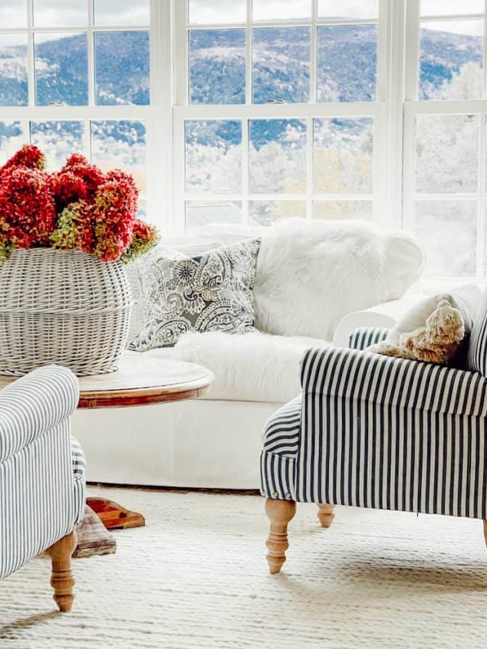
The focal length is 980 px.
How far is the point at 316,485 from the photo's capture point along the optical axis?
103 inches

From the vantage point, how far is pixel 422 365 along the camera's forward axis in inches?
100.0

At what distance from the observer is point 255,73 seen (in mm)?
4613

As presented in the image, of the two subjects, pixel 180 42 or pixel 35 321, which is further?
pixel 180 42

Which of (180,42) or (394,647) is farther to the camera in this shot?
(180,42)

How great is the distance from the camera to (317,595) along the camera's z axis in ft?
8.32

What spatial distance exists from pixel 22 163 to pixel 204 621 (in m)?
1.30

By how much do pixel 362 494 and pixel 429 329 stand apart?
1.53ft

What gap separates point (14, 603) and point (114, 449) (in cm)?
126

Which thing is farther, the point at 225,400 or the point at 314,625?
the point at 225,400

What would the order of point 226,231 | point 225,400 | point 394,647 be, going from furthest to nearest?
point 226,231
point 225,400
point 394,647

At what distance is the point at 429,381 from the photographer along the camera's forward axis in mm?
2517

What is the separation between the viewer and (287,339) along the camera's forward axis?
12.5 feet

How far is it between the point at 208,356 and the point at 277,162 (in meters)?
1.41

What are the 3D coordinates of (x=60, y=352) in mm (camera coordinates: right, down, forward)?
(-488, 76, 2614)

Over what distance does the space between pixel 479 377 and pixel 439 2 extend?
2469 millimetres

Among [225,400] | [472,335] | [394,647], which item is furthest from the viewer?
[225,400]

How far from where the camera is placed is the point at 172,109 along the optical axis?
466 cm

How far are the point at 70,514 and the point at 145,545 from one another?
2.15 feet

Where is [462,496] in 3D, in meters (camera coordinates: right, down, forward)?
(0.57, 0.44, 2.54)

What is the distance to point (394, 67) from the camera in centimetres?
441

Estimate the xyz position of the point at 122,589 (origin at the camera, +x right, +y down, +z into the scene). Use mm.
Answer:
(-316, 693, 2551)

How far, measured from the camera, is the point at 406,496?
2568 millimetres
